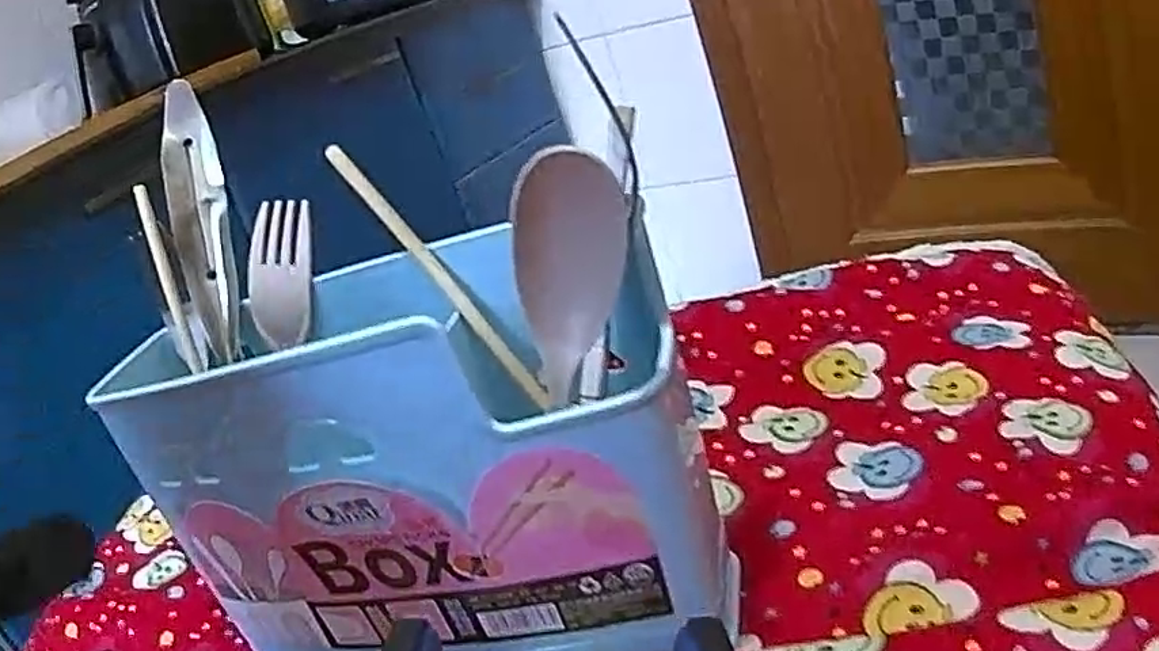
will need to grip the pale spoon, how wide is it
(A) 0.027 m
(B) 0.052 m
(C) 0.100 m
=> A
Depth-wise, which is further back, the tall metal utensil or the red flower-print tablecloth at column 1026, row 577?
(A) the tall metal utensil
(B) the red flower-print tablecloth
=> A
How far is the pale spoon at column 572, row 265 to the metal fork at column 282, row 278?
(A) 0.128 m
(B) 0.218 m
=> A
